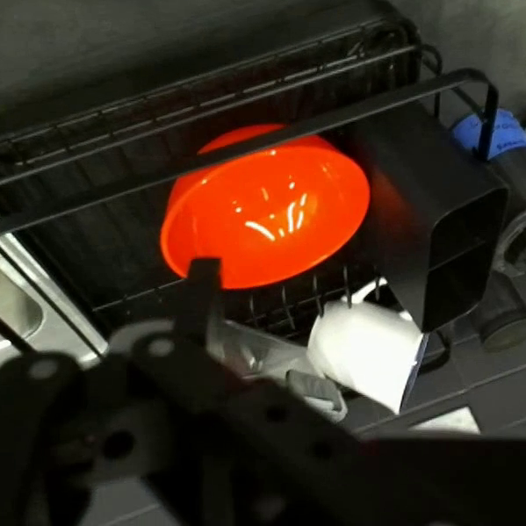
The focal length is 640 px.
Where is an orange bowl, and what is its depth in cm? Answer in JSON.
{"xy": [268, 213], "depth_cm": 46.2}
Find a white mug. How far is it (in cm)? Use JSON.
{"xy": [369, 351], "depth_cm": 58.0}
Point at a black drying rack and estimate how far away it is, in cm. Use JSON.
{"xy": [70, 245], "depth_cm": 47.1}
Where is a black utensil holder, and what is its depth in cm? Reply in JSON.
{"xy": [421, 202], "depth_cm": 36.4}
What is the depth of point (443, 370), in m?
0.652
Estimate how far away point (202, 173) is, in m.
0.376
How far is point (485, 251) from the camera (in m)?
0.424
